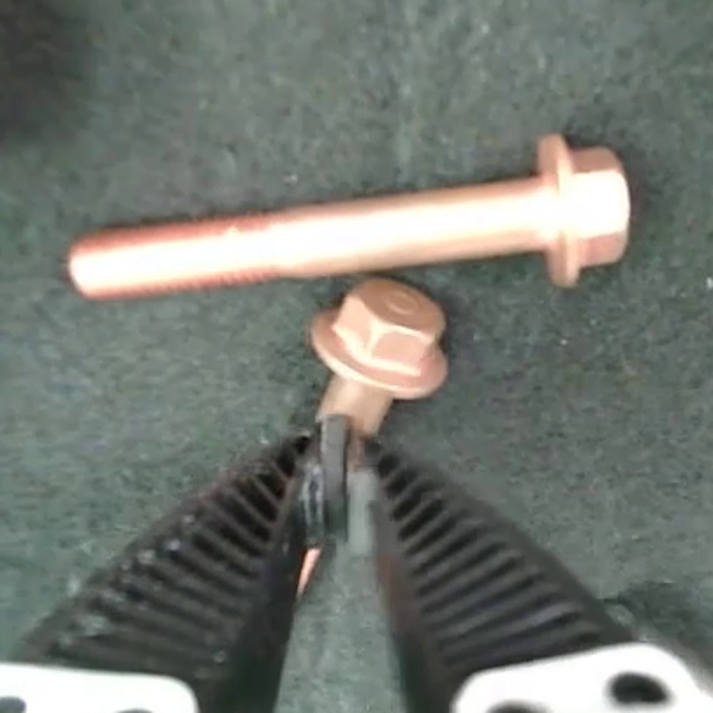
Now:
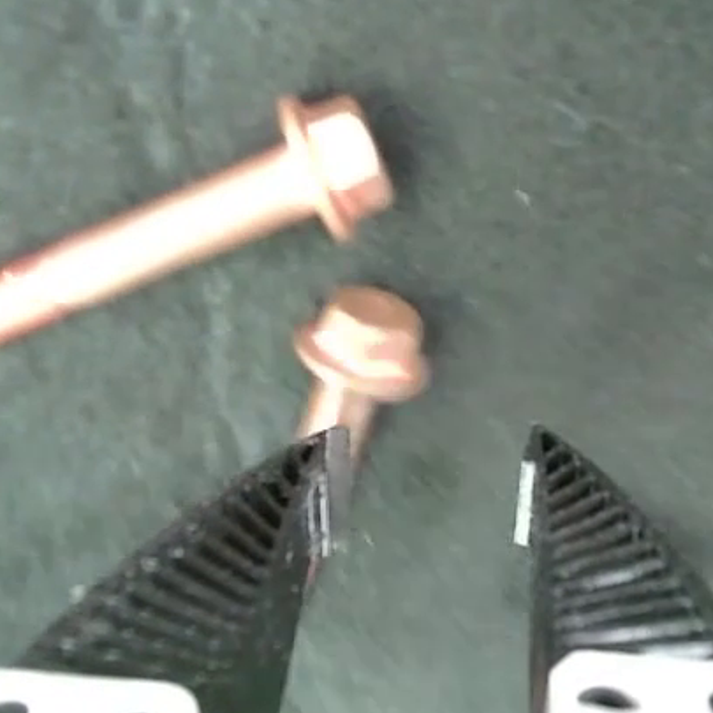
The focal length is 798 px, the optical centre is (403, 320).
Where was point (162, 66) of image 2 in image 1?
[442, 70]
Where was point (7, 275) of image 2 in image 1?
[232, 228]
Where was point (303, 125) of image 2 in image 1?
[564, 165]
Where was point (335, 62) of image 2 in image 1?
[596, 112]
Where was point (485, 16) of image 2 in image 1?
out of view
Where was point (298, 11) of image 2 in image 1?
[584, 57]
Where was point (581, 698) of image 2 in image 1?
on the gripper
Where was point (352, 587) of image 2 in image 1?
hidden
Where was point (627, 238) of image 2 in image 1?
out of view
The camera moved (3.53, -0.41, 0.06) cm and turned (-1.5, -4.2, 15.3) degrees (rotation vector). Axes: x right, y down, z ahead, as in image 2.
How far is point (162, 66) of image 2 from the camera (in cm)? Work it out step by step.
In image 1: (442, 70)
Lens distortion: small
Corrected for the turn = (442, 70) rotated by (1.5, 4.2, -15.3) degrees = (430, 37)
Parallax in x = 430 − 162 = 268 px
Pixels from centre = 430 − 403 = 27 px
Depth = (focal length × move right − pixels from centre × move ahead) ÷ parallax = (798 × 3.53 − 27 × 0.06) ÷ 268 = (2816.94 − 1.62) ÷ 268 = 2815.32 ÷ 268 = 10.5 cm
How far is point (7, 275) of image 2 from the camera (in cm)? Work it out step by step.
In image 1: (232, 228)
Lens distortion: small
Corrected for the turn = (232, 228) rotated by (1.5, 4.2, -15.3) degrees = (271, 249)
Parallax in x = 271 − 7 = 264 px
Pixels from centre = 271 − 403 = -132 px
Depth = (focal length × move right − pixels from centre × move ahead) ÷ parallax = (798 × 3.53 − (-132) × 0.06) ÷ 264 = (2816.94 − (-7.92)) ÷ 264 = 2824.86 ÷ 264 = 10.7 cm
